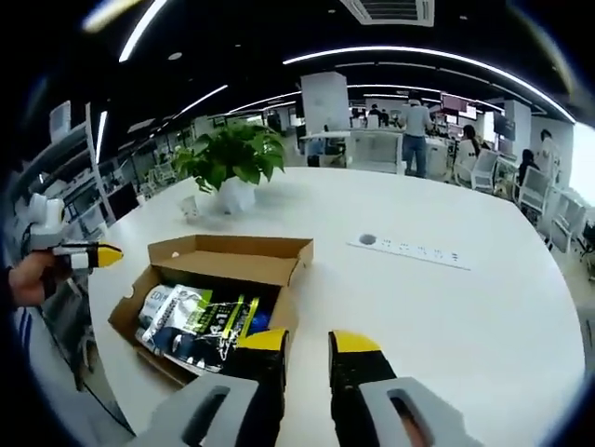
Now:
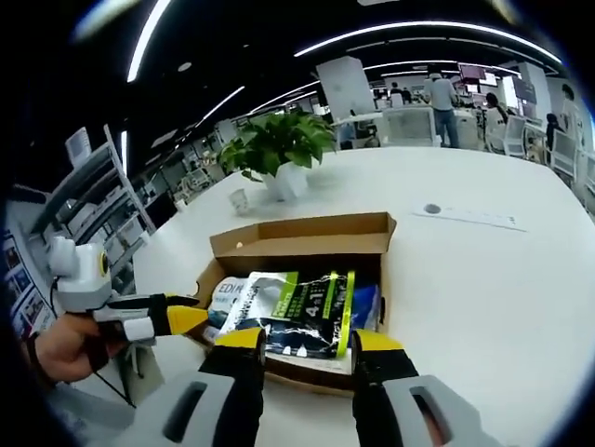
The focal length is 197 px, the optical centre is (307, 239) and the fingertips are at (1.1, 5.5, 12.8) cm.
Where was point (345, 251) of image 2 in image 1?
[252, 279]
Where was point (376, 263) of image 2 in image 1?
[276, 294]
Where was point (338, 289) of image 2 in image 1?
[241, 313]
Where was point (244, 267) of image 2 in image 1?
[173, 278]
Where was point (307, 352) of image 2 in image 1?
[204, 364]
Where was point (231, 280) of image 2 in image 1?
[161, 289]
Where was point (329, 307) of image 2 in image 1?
[230, 328]
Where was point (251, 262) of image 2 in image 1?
[178, 274]
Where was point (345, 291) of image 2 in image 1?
[246, 315]
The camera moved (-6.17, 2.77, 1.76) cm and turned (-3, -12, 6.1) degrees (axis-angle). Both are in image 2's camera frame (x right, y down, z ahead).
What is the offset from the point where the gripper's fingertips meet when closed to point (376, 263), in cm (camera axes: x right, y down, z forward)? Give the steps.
Same point in image 1: (276, 294)
Lens distortion: too large to triangulate
Depth by eye ≈ 22.5 cm
Right of the camera ≈ 8.3 cm
Down from the camera ≈ 2.8 cm
From the fingertips = (right, down, depth) - fingertips = (8.3, 2.8, 22.5) - (1.1, 5.5, 12.8) = (7.2, -2.7, 9.7) cm
Would closing now pinch that exact spot? no
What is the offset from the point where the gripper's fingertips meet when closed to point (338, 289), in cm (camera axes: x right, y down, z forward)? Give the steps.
Same point in image 1: (241, 313)
Lens distortion: too large to triangulate
Depth by eye ≈ 22.8 cm
Right of the camera ≈ 3.8 cm
Down from the camera ≈ 5.9 cm
From the fingertips = (right, down, depth) - fingertips = (3.8, 5.9, 22.8) - (1.1, 5.5, 12.8) = (2.7, 0.4, 10.0) cm
Would closing now pinch that exact spot? no
